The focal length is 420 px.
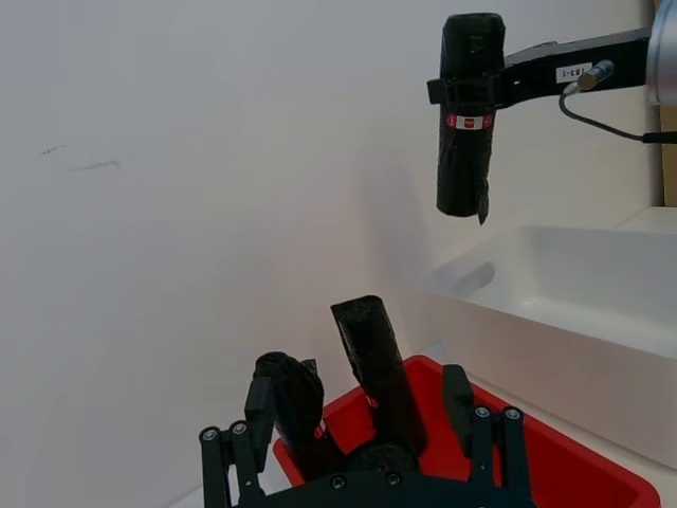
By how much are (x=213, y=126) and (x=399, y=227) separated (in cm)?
25.4

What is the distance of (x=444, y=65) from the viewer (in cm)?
32.1

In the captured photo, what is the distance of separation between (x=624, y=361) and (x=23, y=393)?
507 millimetres

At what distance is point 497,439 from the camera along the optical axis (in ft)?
0.507

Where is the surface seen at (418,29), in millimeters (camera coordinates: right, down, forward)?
(97, -271, 514)

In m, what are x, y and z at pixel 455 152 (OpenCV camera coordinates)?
(0.096, -0.079, 0.348)

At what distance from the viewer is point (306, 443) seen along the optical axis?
0.348 metres

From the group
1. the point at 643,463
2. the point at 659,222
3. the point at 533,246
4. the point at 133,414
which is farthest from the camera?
the point at 659,222

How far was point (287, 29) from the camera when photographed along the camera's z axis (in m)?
0.443

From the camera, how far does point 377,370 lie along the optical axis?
37.5cm

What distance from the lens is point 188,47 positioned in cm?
40.3

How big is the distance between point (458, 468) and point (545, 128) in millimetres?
509

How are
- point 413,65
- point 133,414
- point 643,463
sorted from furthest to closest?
point 413,65 > point 133,414 > point 643,463

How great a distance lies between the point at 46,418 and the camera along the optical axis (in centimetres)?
38.6

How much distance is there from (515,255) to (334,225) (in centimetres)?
26.7

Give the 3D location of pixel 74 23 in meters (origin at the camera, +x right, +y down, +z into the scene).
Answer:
(-0.233, -0.196, 0.361)

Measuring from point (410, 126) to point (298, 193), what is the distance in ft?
0.568

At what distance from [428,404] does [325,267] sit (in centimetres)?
19.0

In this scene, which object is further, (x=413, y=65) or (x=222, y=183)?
(x=413, y=65)

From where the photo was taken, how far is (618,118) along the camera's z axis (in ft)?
2.367

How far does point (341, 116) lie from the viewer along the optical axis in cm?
48.3

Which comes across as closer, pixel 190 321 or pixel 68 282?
pixel 68 282

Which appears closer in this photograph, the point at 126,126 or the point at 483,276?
the point at 126,126
